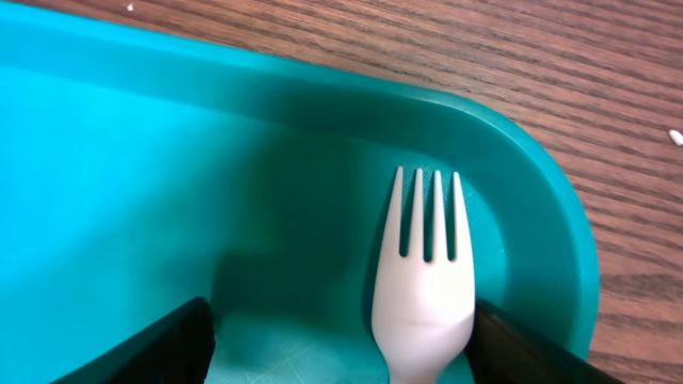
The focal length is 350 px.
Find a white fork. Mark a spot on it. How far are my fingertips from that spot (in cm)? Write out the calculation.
Where the fingertips would meet: pixel (337, 317), depth ≈ 9.5 cm
White fork: pixel (423, 302), depth ≈ 8.7 cm
Forward = object depth − fingertip depth = 8.7 − 9.5 = -0.8 cm
Right of the fingertips ≈ 2.2 cm
Down from the fingertips ≈ -0.7 cm
Total distance = √(forward² + right² + down²) = √((-0.8)² + 2.2² + (-0.7)²) = 2.4 cm
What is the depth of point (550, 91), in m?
0.10
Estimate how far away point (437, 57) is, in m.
0.10
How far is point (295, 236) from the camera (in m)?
0.10
